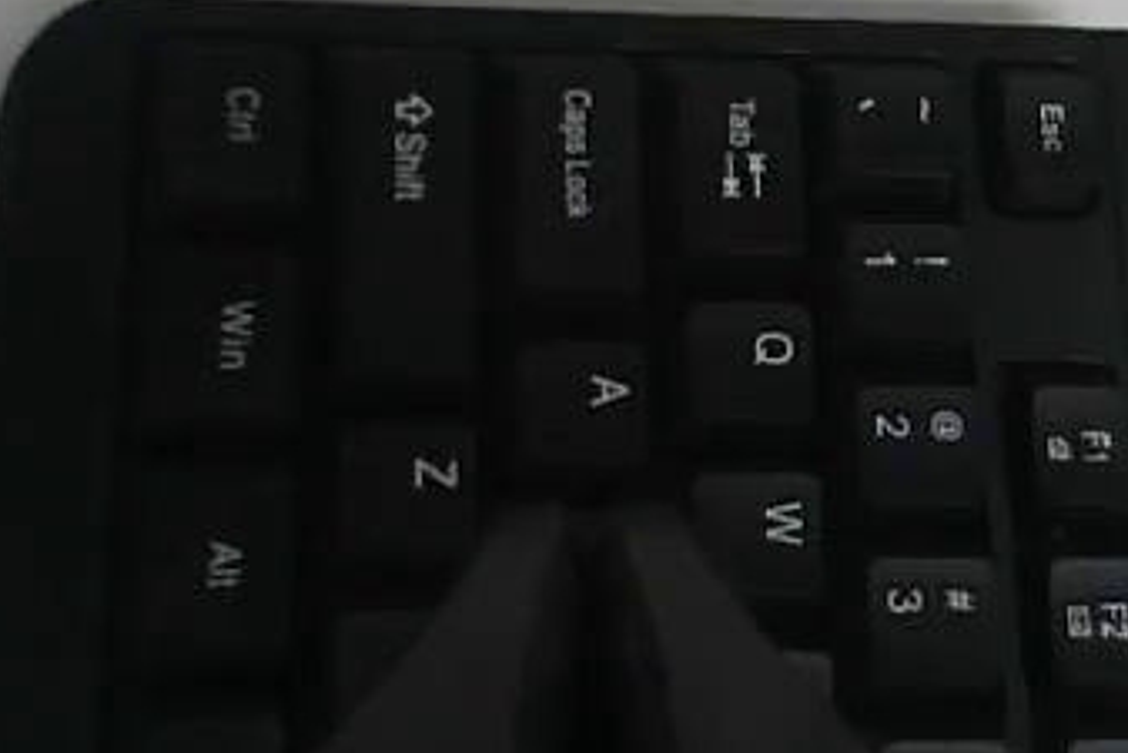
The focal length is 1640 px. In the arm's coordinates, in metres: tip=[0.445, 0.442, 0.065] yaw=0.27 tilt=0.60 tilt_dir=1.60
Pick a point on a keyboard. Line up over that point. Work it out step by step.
Keyboard: at (343, 276)
Spot straight below the gripper: (465, 671)
Gap right in the image: about -0.016 m
Gap up in the image: about 0.042 m
Image right, in the arm's axes = (cos(yaw), sin(yaw)) = (cos(0.27), sin(0.27)) = (0.964, 0.267)
Image up, in the arm's axes = (-sin(yaw), cos(yaw)) = (-0.267, 0.964)
Move = gap right * image right + gap up * image up = -0.016 * (0.964, 0.267) + 0.042 * (-0.267, 0.964) = (-0.027, 0.036) m
New position = tip + move = (0.445, 0.442) + (-0.027, 0.036) = (0.418, 0.478) m
Length of the move = sqrt((-0.027)^2 + 0.036^2) = 0.045 m
Already lined up (within 0.02 m)? 0.045 >= 0.02, so no
